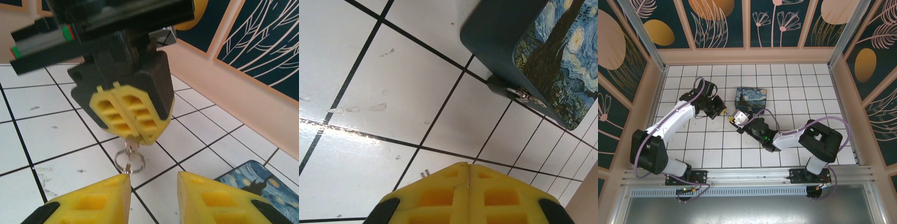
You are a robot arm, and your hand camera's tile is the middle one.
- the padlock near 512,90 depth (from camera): 24.1 cm
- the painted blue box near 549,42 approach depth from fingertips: 10.9 cm
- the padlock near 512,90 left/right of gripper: right
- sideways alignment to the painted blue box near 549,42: 6.6 cm to the right
